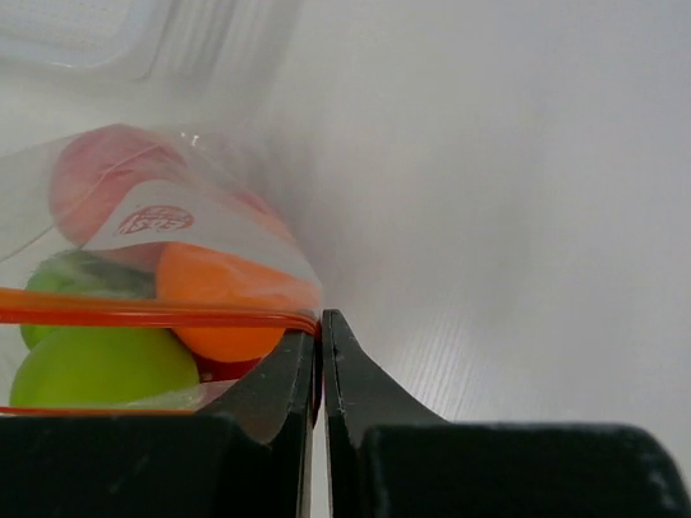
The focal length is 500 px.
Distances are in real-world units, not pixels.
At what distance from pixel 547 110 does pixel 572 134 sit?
2.8 cm

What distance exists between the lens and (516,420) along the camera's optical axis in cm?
37.3

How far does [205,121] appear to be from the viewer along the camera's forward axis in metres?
0.389

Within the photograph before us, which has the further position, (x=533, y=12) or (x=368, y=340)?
(x=533, y=12)

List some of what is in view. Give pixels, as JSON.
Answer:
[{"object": "strip", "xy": [118, 310]}]

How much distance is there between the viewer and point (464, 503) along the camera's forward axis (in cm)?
3.1

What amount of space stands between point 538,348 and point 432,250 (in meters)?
0.108

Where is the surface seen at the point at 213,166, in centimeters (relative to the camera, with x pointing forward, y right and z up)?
(38.5, -10.2, 7.2)

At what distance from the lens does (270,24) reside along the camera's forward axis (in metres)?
0.397

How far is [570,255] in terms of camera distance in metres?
0.385

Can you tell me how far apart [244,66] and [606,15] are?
29.6 cm

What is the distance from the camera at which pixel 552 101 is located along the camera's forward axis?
0.396 m

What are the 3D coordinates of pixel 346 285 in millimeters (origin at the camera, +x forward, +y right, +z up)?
(379, 1, -20)

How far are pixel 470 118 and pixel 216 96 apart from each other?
20.1 cm

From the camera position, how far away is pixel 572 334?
38.0 centimetres

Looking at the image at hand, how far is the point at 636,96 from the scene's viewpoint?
15.68 inches
